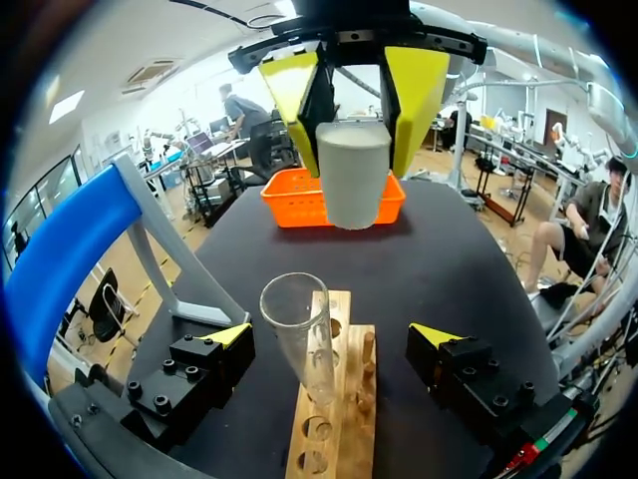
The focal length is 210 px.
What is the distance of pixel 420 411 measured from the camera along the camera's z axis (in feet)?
0.557

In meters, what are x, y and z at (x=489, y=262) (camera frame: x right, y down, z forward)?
(0.314, 0.026, 0.327)

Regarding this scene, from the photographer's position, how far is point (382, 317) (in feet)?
0.911

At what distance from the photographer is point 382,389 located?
0.656ft

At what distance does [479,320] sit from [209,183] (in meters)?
2.756

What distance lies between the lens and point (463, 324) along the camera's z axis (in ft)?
0.807

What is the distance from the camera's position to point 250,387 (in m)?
0.208

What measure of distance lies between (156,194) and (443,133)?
6.369 meters

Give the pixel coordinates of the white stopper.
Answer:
[352,175]

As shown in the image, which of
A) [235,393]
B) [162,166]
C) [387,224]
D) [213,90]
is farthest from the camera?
[213,90]

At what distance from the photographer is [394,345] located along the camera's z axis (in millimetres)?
243

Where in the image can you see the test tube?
[297,334]

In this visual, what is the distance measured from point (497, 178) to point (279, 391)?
13.967 feet

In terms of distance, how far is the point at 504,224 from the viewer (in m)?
1.666

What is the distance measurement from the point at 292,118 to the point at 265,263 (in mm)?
335

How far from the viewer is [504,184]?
255.2cm

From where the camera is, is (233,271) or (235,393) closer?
(235,393)

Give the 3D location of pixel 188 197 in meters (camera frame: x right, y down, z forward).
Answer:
(-1.915, -0.719, 2.365)

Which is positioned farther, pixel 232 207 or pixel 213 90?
pixel 213 90
